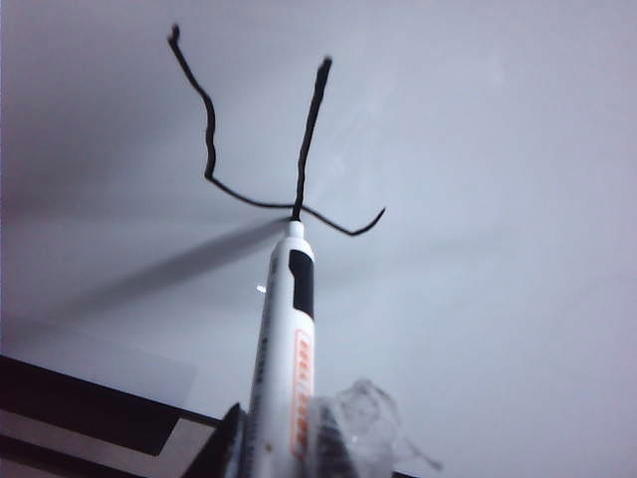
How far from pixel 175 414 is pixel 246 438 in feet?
0.996

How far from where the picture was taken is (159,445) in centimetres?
34.6

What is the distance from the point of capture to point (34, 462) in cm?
32.8

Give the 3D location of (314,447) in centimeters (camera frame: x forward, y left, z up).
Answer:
(8.6, 0.2, -4.0)

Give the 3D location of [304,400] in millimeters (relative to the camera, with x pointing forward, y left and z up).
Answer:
(104, 5, -38)

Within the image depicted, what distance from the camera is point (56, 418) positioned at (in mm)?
344

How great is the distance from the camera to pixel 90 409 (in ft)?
1.143

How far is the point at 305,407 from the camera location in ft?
0.336

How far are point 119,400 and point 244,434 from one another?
0.317 meters

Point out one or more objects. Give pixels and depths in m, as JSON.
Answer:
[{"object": "marker pen", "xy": [284, 349], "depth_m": 0.115}]

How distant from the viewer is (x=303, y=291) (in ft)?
0.454

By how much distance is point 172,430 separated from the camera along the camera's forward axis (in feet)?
1.154

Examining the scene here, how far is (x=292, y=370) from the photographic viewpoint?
0.360 ft
